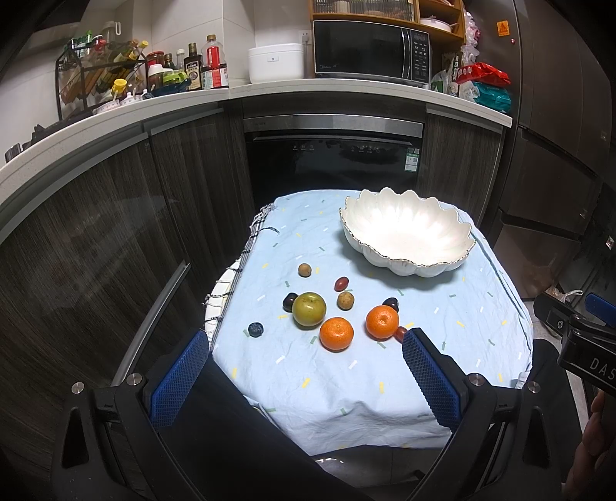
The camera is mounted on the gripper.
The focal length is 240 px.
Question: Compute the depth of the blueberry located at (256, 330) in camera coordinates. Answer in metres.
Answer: Approximately 0.319 metres.

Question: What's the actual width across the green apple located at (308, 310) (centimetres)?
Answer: Approximately 4.7 centimetres.

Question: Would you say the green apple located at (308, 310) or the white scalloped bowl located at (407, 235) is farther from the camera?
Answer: The white scalloped bowl.

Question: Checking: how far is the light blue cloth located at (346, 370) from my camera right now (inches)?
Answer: Approximately 10.9 inches.

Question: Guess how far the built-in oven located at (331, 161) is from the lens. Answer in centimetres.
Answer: Approximately 72.0 centimetres.

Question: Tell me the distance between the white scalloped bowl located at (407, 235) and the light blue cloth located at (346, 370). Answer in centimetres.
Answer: Approximately 34.1 centimetres.

